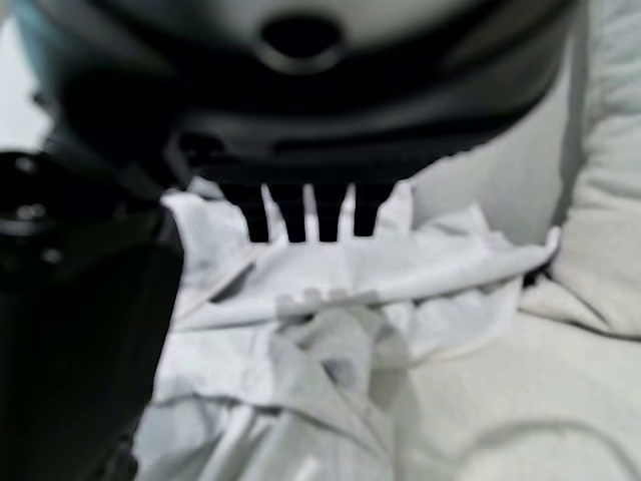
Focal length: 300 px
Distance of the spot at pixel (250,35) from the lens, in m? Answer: 0.048 meters
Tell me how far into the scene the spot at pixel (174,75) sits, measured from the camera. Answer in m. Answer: 0.050 meters
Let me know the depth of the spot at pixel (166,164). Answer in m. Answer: 0.063 meters
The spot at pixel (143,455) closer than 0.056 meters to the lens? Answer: No
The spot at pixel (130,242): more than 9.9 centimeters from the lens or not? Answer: No
